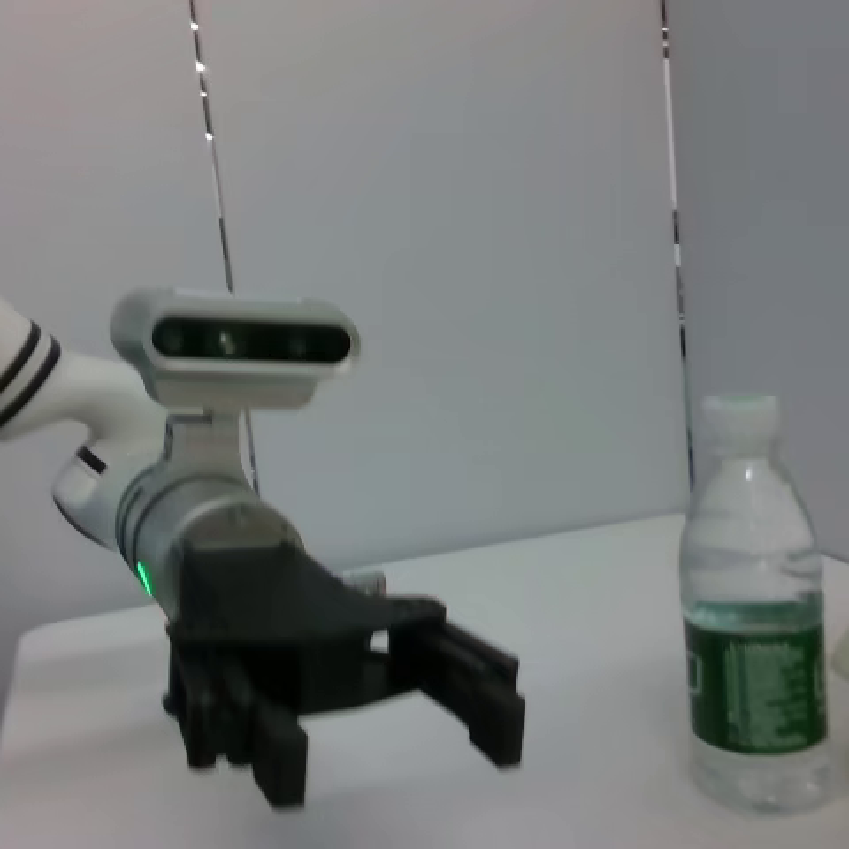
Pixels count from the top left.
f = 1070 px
Q1. Quick check: width of the bottle at (750, 556)?
A1. 5.6 cm

Q2. Please tell me how long the bottle at (750, 556) is.
A2. 18.1 cm

